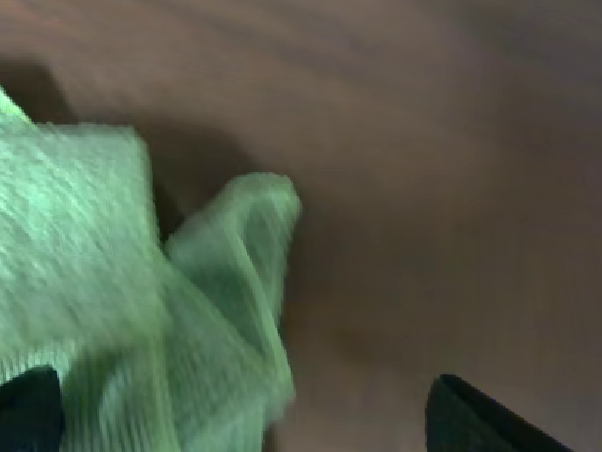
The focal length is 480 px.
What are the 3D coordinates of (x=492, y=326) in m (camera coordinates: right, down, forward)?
(0.050, 0.027, 0.134)

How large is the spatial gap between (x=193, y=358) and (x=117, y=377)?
0.053ft

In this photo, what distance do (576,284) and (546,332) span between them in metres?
0.015

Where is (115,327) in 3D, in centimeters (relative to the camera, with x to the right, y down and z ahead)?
(-3.8, 2.1, 9.4)

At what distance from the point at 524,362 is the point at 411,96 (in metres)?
0.078

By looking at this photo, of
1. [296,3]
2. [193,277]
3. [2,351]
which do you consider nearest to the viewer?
[2,351]

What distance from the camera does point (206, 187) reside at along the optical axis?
0.125 meters

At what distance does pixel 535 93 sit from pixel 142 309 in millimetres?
118

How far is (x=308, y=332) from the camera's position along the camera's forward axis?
0.127 meters

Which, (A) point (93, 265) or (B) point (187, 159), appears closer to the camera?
(A) point (93, 265)

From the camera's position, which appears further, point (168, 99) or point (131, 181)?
point (168, 99)

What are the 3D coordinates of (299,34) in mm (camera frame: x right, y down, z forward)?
(-1, -52, 130)

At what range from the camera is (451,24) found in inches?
5.37

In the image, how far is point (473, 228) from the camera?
0.441 ft

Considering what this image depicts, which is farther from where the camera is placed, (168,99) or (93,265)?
(168,99)

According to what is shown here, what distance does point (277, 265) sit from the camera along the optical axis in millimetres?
119

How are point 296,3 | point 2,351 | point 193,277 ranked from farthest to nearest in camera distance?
point 296,3 > point 193,277 > point 2,351

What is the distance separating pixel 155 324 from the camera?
98 millimetres

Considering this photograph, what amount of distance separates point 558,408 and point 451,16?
0.109m

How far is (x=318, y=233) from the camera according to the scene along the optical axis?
5.05 inches

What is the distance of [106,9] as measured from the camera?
123 mm

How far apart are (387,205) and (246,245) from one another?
0.138 ft

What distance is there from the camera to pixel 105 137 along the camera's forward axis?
0.346 ft
